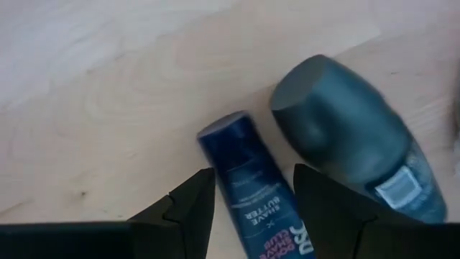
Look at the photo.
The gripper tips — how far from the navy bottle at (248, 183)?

My estimate: 0.6 cm.

